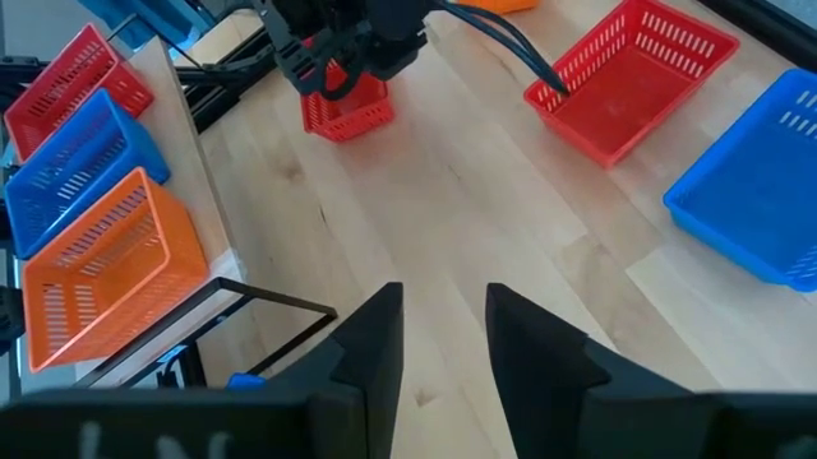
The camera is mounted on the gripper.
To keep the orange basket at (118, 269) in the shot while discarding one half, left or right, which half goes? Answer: Right.
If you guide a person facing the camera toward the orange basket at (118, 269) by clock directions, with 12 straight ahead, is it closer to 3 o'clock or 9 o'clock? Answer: 3 o'clock.
